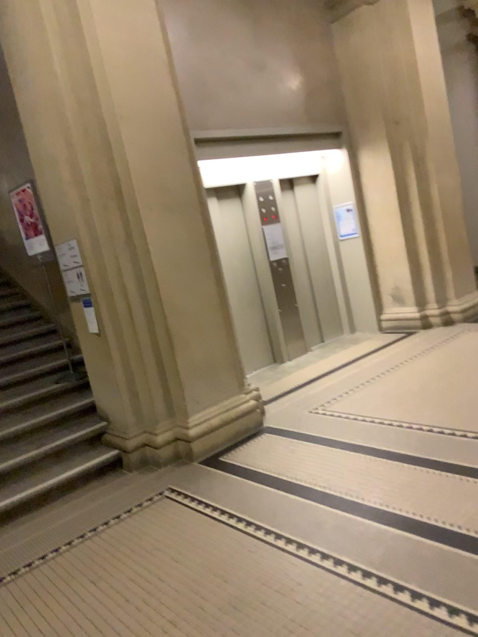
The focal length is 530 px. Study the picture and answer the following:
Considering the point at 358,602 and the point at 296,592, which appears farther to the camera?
the point at 296,592

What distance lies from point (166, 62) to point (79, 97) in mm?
721

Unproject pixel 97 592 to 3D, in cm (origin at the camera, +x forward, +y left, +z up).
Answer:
(254, 68, -136)

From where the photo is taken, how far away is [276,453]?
3746 millimetres

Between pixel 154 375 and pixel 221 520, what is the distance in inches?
54.5

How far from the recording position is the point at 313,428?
4059 mm

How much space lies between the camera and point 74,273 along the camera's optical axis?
163 inches

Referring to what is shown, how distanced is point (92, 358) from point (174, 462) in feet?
3.46

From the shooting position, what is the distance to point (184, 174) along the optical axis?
4070mm

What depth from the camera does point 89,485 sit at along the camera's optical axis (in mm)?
3852

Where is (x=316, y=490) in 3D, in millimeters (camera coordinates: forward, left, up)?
(3082, -460, -1049)

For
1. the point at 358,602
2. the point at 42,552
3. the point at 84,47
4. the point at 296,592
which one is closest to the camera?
the point at 358,602

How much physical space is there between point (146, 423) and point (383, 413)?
184cm

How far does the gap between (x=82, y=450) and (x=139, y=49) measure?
3.09 metres

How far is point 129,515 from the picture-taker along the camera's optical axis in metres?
3.28

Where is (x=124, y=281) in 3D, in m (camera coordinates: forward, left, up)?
(3.97, 0.86, 0.23)

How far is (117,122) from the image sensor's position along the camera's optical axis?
12.4 ft

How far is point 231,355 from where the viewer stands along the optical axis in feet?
14.3

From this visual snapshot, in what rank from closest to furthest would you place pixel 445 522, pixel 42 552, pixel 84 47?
pixel 445 522 < pixel 42 552 < pixel 84 47

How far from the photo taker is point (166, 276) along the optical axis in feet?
12.9

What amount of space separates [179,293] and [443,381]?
7.63 feet

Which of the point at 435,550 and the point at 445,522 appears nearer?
the point at 435,550
